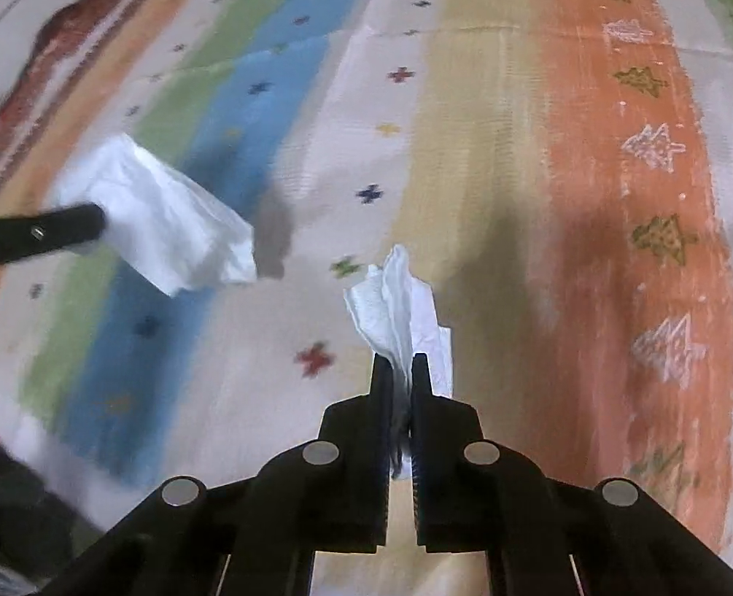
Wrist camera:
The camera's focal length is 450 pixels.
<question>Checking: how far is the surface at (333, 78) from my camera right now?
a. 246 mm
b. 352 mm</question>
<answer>b.</answer>
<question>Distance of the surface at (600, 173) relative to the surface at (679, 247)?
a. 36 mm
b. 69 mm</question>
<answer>b.</answer>
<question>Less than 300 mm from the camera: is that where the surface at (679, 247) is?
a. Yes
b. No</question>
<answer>a.</answer>
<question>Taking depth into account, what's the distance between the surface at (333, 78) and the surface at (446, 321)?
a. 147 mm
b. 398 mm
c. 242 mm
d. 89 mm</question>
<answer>c.</answer>
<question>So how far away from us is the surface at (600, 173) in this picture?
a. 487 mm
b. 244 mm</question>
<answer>b.</answer>
